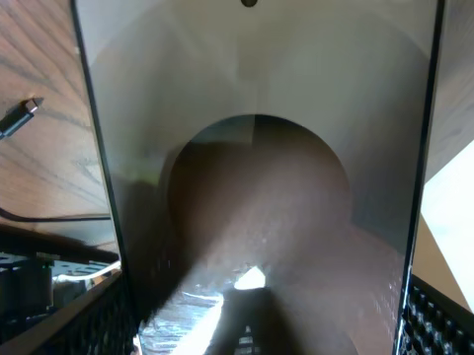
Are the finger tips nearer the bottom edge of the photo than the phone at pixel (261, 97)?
yes
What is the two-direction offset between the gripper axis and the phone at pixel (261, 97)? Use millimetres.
left by 2, then up by 56
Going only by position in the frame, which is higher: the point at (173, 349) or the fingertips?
the fingertips
